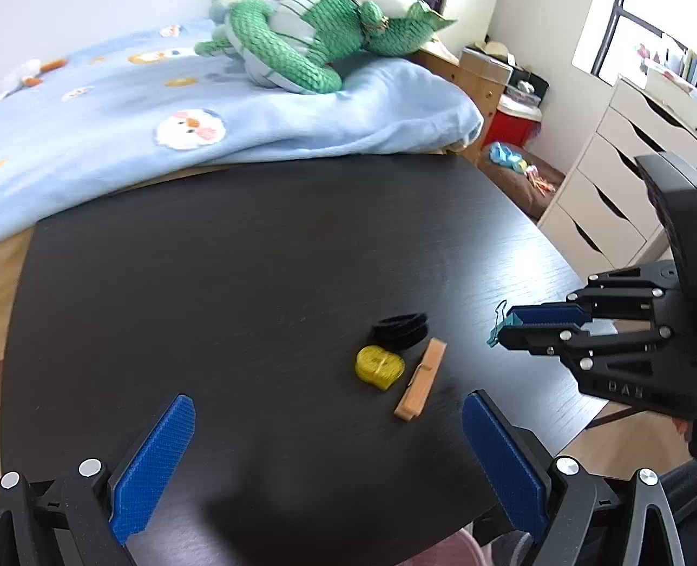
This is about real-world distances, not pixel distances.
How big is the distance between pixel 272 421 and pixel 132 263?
18.0cm

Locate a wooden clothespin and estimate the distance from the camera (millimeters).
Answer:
[421,386], 204 millimeters

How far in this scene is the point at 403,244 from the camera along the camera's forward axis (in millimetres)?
309

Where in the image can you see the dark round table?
(217, 274)

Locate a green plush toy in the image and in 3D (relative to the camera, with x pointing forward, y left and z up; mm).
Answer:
[303, 41], at (386, 58, 350)

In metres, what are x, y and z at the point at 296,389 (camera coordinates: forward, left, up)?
(0.200, 0.032, -0.067)

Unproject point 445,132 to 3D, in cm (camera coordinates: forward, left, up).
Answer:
(41.7, -13.6, 21.0)

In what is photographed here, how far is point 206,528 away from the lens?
0.13m

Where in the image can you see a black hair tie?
(401, 329)

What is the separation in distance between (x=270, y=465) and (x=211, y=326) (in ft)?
0.34

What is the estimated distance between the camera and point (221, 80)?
1.686 ft

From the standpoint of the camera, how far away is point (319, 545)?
0.14 meters

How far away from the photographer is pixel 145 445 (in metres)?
0.07

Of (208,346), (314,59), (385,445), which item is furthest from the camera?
(314,59)

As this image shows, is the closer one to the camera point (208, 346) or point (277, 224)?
point (208, 346)

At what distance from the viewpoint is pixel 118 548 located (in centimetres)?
3.6

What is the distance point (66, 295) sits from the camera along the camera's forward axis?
8.09 inches

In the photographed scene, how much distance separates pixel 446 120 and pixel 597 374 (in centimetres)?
39.3

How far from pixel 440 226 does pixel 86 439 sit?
361 mm

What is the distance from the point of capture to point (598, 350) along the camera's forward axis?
5.36 inches

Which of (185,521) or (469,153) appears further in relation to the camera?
(469,153)

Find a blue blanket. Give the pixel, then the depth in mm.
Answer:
(163,117), 328 mm
